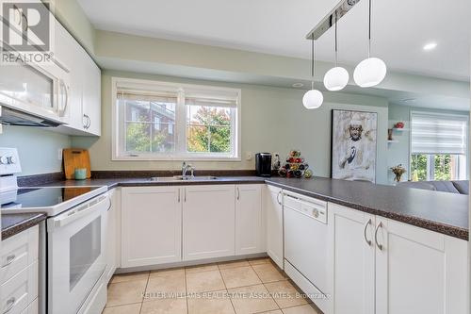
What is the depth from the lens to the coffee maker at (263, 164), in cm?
275.2
